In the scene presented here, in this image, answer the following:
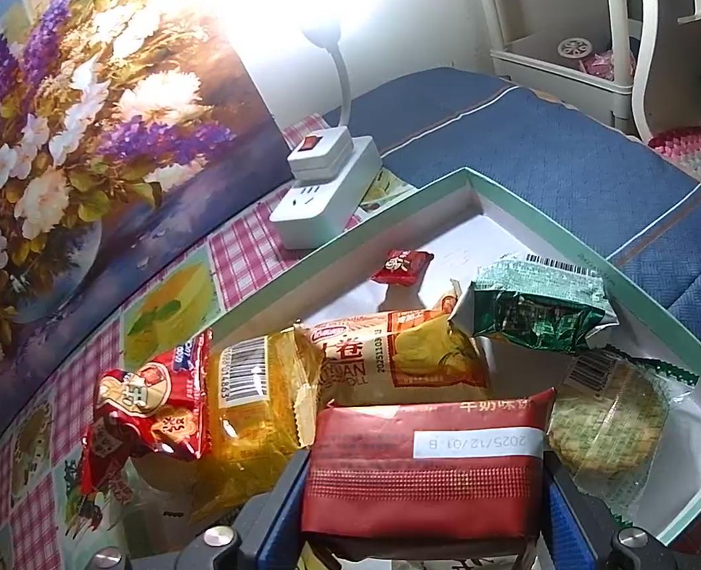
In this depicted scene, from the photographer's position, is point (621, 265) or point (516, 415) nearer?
point (516, 415)

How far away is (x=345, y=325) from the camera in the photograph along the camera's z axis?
19.2cm

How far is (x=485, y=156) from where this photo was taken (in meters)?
0.311

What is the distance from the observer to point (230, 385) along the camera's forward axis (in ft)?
0.589

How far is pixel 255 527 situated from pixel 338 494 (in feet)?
0.075

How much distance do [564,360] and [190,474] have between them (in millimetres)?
199

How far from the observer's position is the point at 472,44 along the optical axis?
49.5cm

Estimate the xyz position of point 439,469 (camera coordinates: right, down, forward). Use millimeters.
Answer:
(20, 43, 87)

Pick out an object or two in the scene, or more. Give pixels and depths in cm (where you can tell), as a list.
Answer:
- red pack (424, 466): 8.9 cm
- blue cloth (546, 141): 30.0 cm
- yellow pack (262, 399): 17.5 cm
- flower painting (36, 168)
- round cracker pack (609, 426): 12.7 cm
- lamp (328, 187): 30.1 cm

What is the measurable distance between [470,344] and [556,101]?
31.5 centimetres

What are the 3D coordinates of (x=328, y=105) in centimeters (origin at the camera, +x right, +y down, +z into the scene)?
(-3.6, -23.4, 49.6)

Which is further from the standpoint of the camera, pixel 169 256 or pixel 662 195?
pixel 169 256

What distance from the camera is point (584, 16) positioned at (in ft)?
1.606

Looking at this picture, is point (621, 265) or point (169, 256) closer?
point (621, 265)

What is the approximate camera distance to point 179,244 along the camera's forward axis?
393mm

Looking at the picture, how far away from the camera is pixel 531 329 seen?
0.154 m

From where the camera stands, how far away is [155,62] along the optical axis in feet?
1.039

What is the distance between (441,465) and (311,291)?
18.0cm
